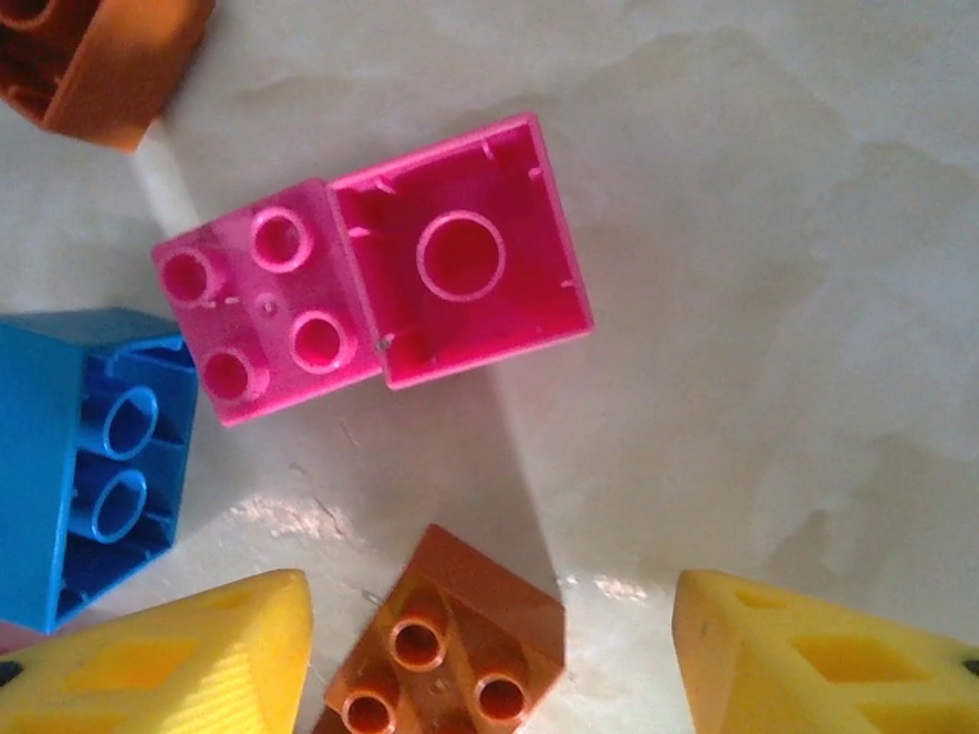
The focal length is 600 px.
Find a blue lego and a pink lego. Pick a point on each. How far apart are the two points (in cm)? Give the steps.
Blue lego: at (97, 383), depth ≈ 9.8 cm
Pink lego: at (256, 283), depth ≈ 9.3 cm
Difference across the image ≈ 3.2 cm
Depth difference = 9.8 − 9.3 = 0.5 cm
Straight-line distance = √(difference across the image² + depth difference²) = √(3.2² + 0.5²) = 3.2 cm
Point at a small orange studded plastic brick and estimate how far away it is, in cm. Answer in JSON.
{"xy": [461, 653], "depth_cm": 10.0}
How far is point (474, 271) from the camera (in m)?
0.09
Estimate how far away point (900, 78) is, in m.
0.10
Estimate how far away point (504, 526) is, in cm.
11.6
